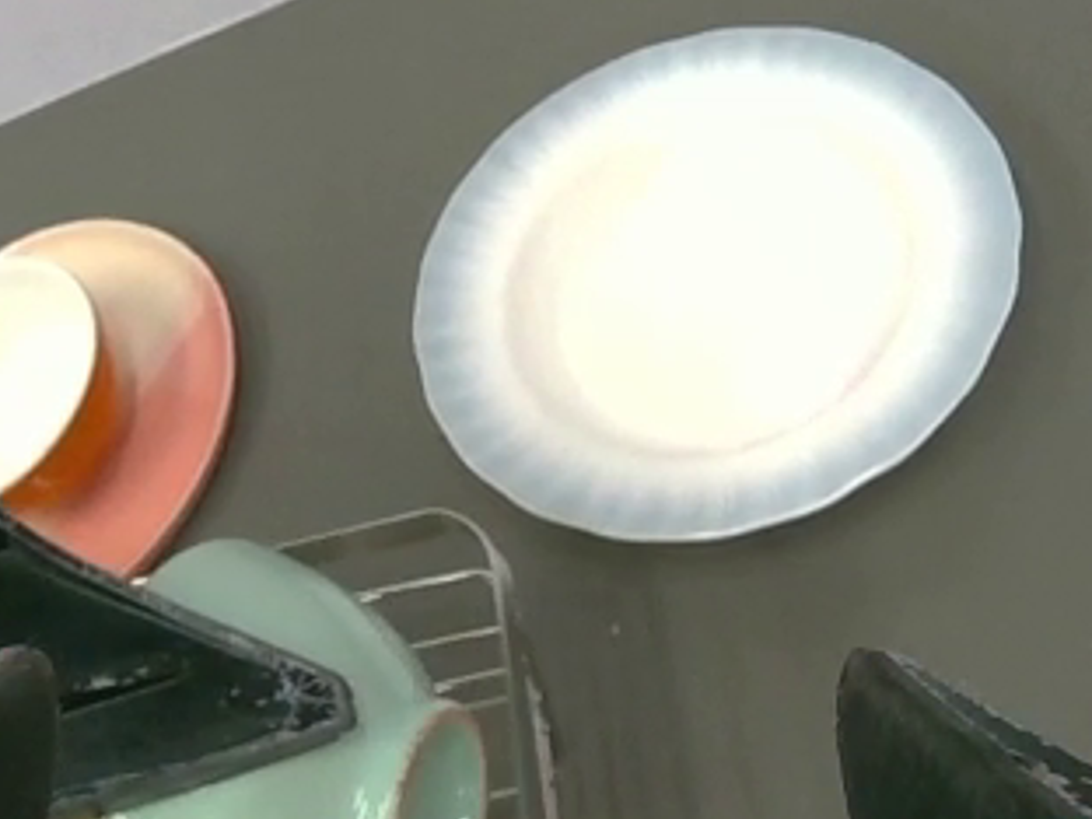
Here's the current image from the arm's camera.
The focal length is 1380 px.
Would the round white plate near (715, 285) be narrow enough to fit between fingers spread 50 centimetres apart? Yes or no? Yes.
Give the horizontal direction the round white plate near (715, 285) has to move in to be centred in the image. Left.
